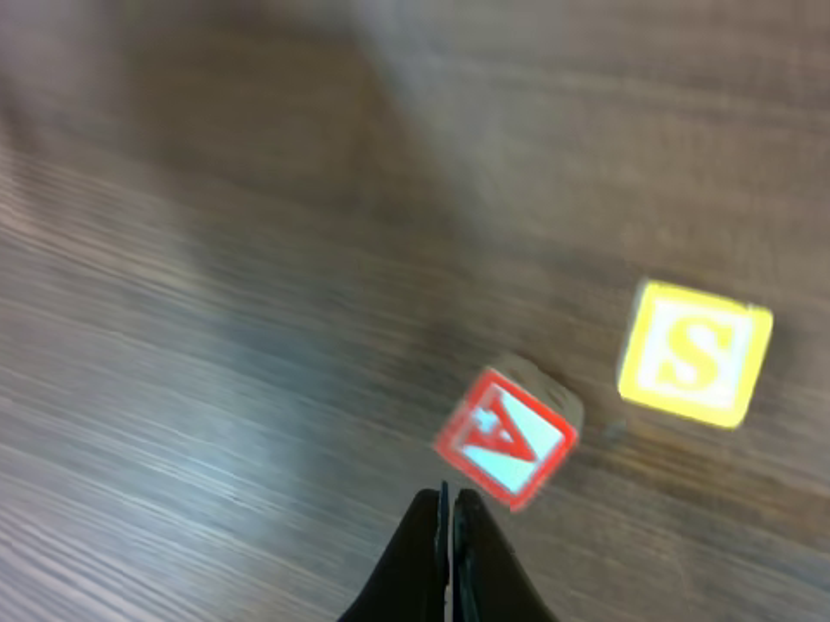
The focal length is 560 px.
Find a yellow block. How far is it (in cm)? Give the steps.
Location: (694, 348)
Opposite edges: (629, 336), (758, 371)
Size in pixels = sqrt((758 - 629)**2 + (371 - 336)**2) = 134 px
True size ~ 3.0 cm
Depth = focal length * true size / size in pixels = 560 * 3.0 / 134 = 12.5 cm
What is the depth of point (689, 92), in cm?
15.5
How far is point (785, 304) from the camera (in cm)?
15.4
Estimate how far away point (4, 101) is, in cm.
22.5
